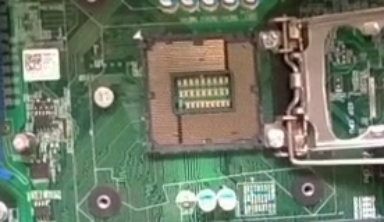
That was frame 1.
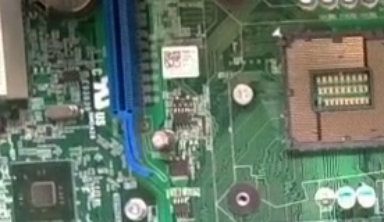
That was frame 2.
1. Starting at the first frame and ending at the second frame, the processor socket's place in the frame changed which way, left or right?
right
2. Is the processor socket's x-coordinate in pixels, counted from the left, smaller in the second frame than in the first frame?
no
